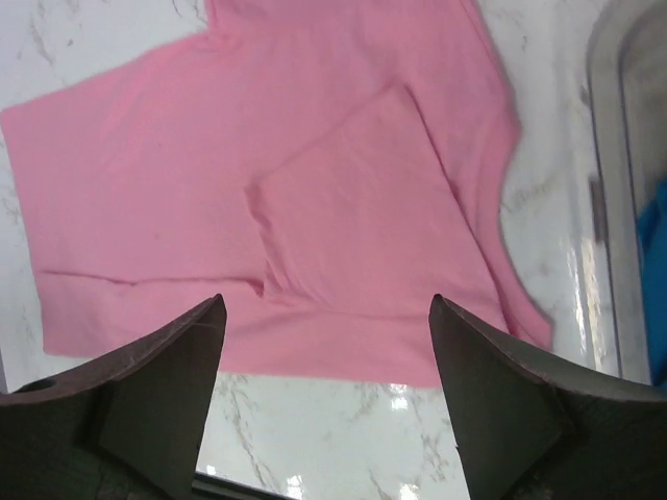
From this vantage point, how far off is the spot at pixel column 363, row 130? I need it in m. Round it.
Approximately 0.34 meters.
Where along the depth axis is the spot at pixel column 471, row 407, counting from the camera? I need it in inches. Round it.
About 4 inches from the camera.
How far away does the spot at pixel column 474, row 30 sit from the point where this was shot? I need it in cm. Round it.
About 29 centimeters.
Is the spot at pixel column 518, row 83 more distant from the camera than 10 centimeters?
yes
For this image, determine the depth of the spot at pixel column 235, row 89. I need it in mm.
It's roughly 393 millimeters from the lens.
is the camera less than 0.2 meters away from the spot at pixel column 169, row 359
yes
